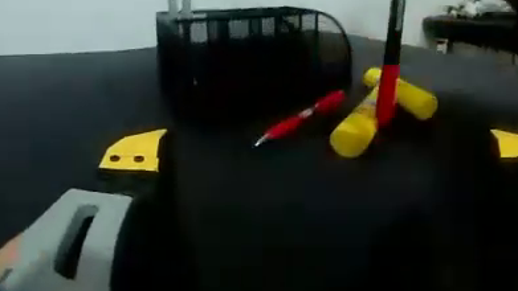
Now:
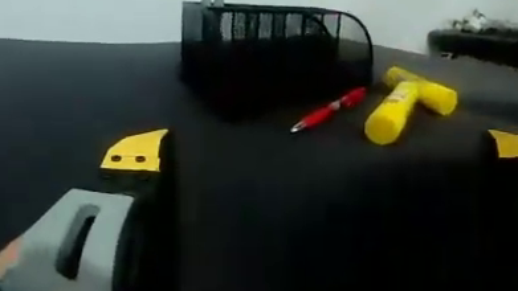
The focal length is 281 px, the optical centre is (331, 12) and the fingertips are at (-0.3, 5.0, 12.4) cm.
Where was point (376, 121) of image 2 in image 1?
[342, 133]
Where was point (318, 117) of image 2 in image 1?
[286, 127]
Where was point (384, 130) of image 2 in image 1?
[351, 142]
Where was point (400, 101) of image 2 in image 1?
[371, 109]
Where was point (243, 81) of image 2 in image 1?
[218, 88]
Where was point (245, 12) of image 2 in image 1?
[214, 20]
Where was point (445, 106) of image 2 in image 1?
[424, 112]
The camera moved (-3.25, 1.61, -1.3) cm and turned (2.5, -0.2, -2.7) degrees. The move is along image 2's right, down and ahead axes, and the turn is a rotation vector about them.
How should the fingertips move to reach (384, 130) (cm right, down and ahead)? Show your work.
Match in image 1: (351, 142)
Lens distortion: too large to triangulate
Depth ≈ 20.9 cm
Right of the camera ≈ 4.3 cm
Down from the camera ≈ 9.5 cm
Offset = (right, down, depth) − fingertips = (4.3, 9.5, 20.9) − (-0.3, 5.0, 12.4) = (4.6, 4.5, 8.5) cm
If I closed now, would that point be between the fingertips? no
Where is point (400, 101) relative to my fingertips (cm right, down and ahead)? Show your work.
Match in image 1: (371, 109)
Lens distortion: too large to triangulate
Depth ≈ 24.8 cm
Right of the camera ≈ 6.5 cm
Down from the camera ≈ 8.3 cm
Offset = (right, down, depth) − fingertips = (6.5, 8.3, 24.8) − (-0.3, 5.0, 12.4) = (6.8, 3.3, 12.4) cm
If I closed now, would that point be between the fingertips? no
